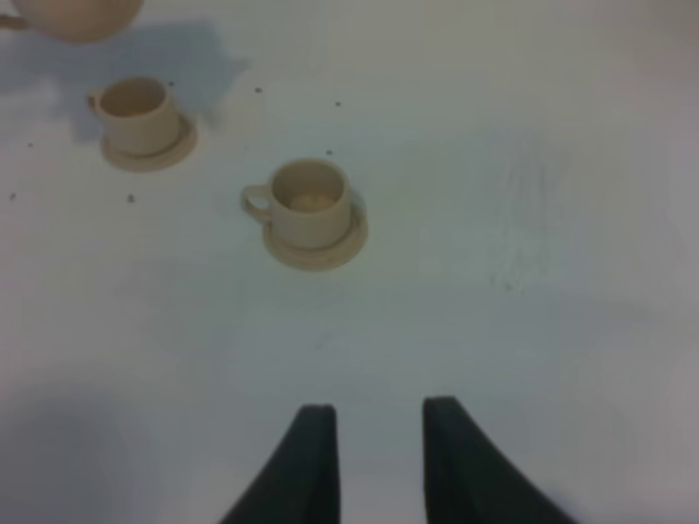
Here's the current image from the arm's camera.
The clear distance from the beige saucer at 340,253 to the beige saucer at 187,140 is 11.5 centimeters.
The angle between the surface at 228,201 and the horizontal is 0°.
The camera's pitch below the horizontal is 50°.
